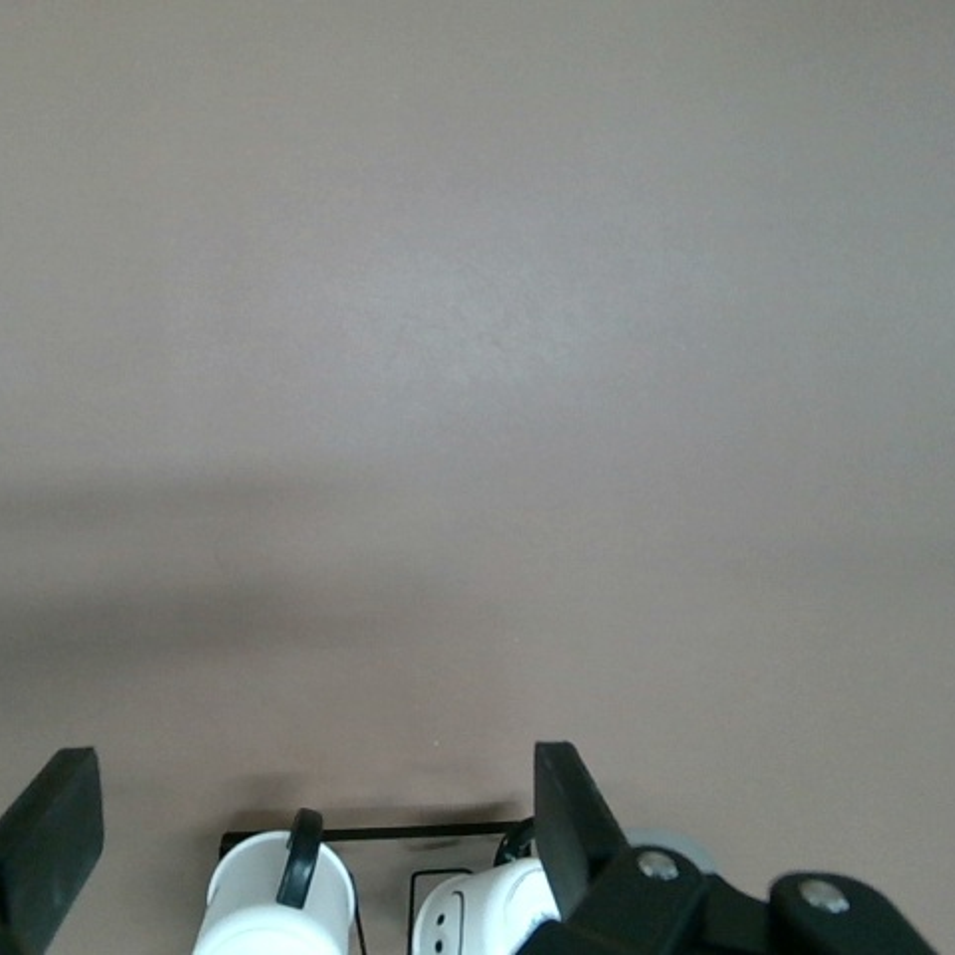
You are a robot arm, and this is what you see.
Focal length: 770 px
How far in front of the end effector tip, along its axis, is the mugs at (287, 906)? Around 9.2 in to go.
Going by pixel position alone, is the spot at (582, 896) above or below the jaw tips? In the photo, the spot at (582, 896) is below the jaw tips.
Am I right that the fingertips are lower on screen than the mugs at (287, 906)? No.
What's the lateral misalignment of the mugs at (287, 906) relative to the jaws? Something like 1.3 in to the left.
